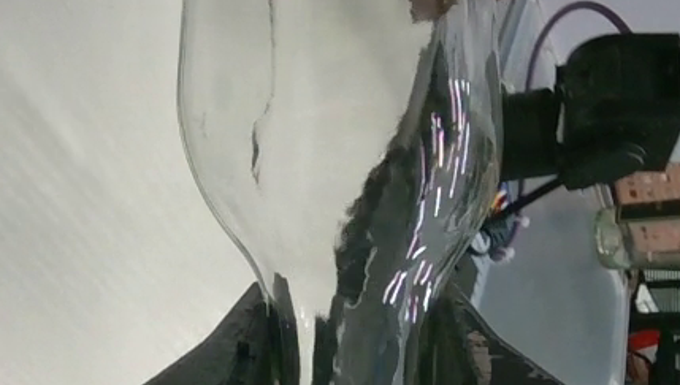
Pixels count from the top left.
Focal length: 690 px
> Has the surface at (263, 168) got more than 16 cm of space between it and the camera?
Nope
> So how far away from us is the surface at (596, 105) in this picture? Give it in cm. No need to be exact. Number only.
41
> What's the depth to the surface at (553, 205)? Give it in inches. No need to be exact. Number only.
28
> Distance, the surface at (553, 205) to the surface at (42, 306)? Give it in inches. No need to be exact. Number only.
23
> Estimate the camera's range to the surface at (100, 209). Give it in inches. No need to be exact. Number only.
9
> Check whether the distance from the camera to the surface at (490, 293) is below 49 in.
Yep
